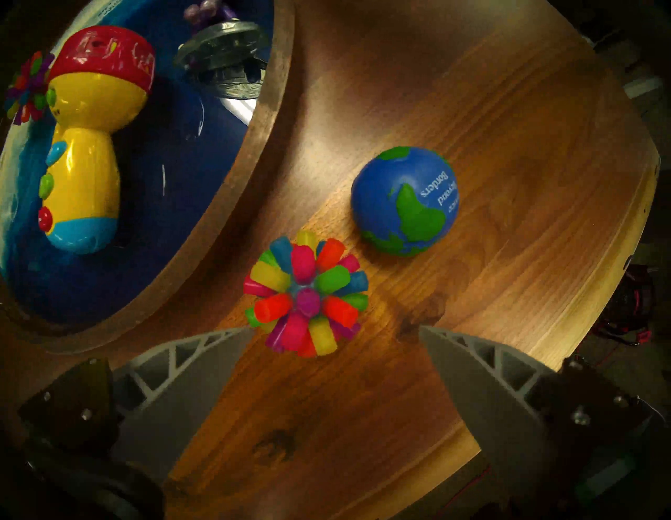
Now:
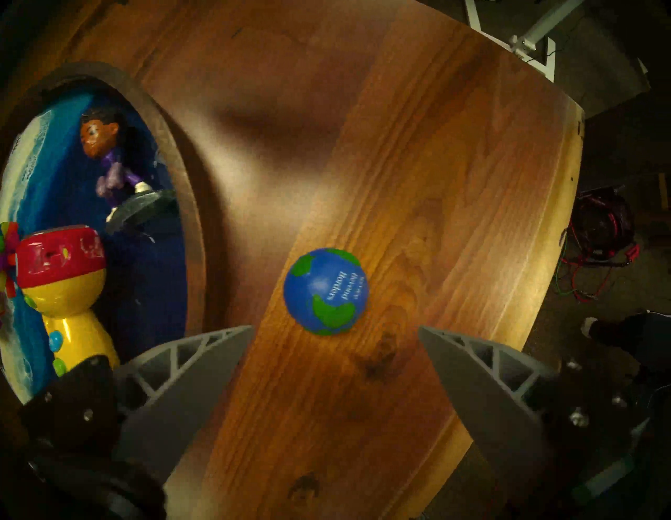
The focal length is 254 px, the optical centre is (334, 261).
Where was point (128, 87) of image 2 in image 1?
out of view
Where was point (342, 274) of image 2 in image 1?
[444, 174]
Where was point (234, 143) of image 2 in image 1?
[341, 27]
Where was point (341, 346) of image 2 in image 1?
[384, 286]
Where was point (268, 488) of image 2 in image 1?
[233, 431]
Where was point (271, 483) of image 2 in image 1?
[240, 426]
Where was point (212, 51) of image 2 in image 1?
out of view
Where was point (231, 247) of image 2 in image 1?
[299, 129]
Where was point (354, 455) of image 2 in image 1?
[349, 423]
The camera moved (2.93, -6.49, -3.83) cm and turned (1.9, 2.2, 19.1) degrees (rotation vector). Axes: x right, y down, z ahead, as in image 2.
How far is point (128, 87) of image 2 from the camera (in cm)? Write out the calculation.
In image 1: out of view, so can't triangulate
Depth ≈ 16.3 cm
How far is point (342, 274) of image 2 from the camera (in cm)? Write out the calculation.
In image 1: (444, 174)
Lens distortion: small
Without the rotation = (444, 174) rotated by (-1.9, -2.2, -19.1) degrees = (399, 156)
Parallax in y = 156 − 274 = -118 px
Pixels from centre = 156 − 261 = -105 px
Depth = (focal length × move down − pixels from centre × move ahead) ÷ parallax = (254 × (-6.49) − (-105) × (-3.83)) ÷ (-118) = (-1648.46 − 402.15) ÷ (-118) = -2050.61 ÷ (-118) = 17.4 cm
